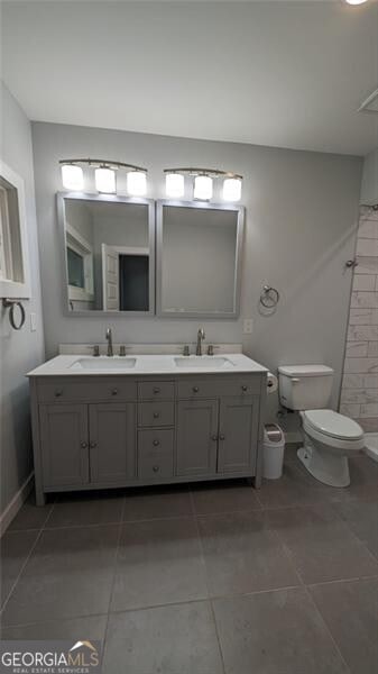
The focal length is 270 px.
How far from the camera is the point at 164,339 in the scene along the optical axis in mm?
2166

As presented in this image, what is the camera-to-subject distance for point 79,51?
1302 mm

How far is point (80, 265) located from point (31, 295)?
1.30ft

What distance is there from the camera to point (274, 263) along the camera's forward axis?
7.25 feet

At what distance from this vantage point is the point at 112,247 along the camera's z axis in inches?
78.6

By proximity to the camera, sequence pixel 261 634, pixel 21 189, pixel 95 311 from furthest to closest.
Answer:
pixel 95 311 → pixel 21 189 → pixel 261 634

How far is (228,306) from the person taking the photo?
7.16 ft

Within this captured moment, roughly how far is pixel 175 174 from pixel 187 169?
10cm

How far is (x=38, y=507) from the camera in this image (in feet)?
5.44

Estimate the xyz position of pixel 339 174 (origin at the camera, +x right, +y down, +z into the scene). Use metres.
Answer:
(1.21, -1.30, 2.18)

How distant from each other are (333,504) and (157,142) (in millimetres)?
2741

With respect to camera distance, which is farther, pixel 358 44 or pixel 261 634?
pixel 358 44

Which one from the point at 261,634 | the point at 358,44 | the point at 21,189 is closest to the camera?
the point at 261,634

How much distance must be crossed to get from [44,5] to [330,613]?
2.76 m

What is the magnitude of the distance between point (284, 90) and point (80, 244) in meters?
1.56

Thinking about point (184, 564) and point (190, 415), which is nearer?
point (184, 564)

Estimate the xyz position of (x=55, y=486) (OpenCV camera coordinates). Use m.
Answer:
(-0.81, 0.91, 1.65)

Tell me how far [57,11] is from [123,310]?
4.88 ft

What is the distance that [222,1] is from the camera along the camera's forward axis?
1067mm

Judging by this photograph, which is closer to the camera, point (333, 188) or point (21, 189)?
point (21, 189)

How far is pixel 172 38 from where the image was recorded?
1.23m

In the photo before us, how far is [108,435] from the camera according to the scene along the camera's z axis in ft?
5.46

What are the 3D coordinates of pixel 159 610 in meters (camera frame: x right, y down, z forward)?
(-0.12, 1.13, 1.12)
